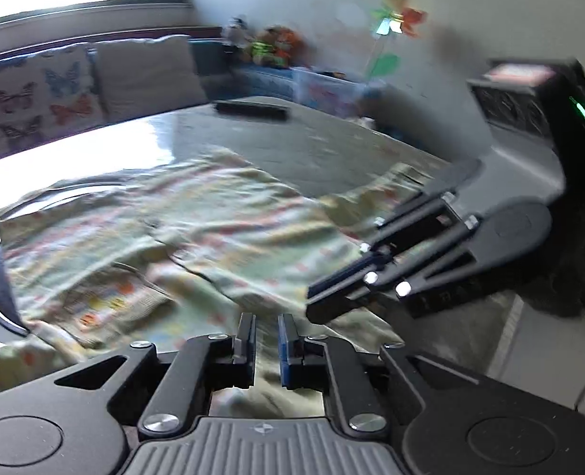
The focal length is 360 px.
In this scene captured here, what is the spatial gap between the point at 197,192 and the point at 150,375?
33.8 centimetres

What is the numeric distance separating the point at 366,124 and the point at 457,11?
2.501 feet

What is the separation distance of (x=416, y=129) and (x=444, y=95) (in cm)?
24.6

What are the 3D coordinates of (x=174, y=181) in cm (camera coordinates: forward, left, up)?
(41.6, 14.6, 7.0)

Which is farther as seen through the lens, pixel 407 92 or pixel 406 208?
pixel 407 92

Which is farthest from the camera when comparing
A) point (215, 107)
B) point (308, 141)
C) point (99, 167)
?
point (215, 107)

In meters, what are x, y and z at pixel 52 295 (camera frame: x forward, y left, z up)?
(0.237, 0.194, -0.048)

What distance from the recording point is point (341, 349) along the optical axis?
97 millimetres

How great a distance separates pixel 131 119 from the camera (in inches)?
64.58

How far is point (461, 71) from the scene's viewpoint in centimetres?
140.7

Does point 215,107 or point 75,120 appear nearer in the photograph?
point 215,107

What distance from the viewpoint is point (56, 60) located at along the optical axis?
1267 mm

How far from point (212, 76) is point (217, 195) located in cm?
193.0

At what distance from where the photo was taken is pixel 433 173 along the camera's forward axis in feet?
1.836

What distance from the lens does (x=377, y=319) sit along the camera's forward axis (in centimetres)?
25.5

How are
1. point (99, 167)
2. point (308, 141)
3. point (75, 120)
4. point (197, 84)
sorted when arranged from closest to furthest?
1. point (99, 167)
2. point (308, 141)
3. point (75, 120)
4. point (197, 84)

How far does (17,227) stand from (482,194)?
41.9 cm

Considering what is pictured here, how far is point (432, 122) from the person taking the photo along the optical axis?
1618mm

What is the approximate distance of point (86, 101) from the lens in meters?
1.445

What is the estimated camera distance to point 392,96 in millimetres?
1703

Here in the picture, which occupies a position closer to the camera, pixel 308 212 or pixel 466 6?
pixel 308 212

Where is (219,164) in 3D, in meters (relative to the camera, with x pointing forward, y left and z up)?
(0.462, 0.097, 0.098)

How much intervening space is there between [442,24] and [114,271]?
5.751ft
